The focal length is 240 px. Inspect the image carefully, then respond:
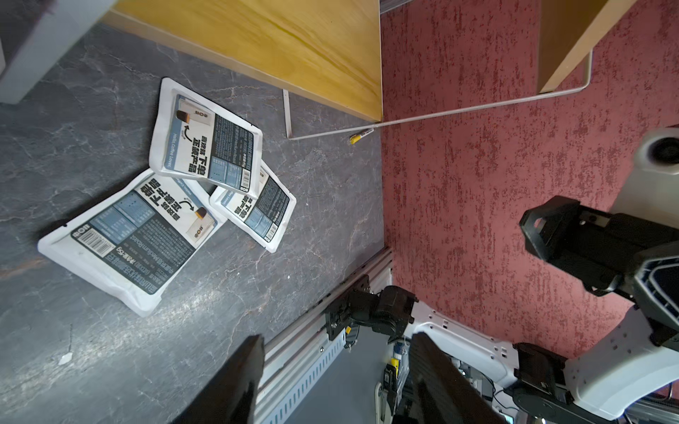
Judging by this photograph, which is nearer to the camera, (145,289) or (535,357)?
(145,289)

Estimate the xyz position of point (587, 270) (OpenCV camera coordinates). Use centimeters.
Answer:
(24.3, 5.4, 23.1)

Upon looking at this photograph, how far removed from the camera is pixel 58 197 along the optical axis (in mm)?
185

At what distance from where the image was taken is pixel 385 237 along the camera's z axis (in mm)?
852

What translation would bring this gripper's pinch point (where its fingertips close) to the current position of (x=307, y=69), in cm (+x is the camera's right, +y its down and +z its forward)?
(-2.3, -15.3, 8.9)

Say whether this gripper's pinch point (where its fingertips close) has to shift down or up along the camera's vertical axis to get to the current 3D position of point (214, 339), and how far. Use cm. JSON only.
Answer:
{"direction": "down", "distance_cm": 9.9}

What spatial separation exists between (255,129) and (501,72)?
0.65 m

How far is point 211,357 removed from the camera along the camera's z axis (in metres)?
0.29

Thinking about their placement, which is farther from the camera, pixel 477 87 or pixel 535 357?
pixel 477 87

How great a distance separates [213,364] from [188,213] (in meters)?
0.18

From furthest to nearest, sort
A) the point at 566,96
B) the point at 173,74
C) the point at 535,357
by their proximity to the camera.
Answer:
the point at 566,96 > the point at 535,357 > the point at 173,74

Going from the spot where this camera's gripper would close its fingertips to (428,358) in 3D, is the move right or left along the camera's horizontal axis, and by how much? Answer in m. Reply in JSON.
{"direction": "right", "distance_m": 0.030}

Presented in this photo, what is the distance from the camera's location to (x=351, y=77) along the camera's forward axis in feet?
0.80

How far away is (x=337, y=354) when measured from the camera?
0.54 m

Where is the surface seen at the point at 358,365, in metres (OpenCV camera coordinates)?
(0.057, 0.385, 0.632)

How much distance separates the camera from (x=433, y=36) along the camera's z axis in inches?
27.08

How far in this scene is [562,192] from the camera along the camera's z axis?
0.59 m

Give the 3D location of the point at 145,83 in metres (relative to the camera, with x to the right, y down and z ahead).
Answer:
(-0.186, -0.115, 0.230)

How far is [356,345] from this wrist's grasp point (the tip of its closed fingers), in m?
0.59

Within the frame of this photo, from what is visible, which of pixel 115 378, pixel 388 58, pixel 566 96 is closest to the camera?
pixel 115 378

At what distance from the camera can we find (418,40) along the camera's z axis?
0.71m

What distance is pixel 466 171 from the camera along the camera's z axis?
0.69m

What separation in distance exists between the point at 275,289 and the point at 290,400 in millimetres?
190

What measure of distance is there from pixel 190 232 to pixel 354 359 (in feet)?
1.74

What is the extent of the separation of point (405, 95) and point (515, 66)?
27.8 centimetres

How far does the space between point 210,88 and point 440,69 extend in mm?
655

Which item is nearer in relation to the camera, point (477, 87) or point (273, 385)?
point (273, 385)
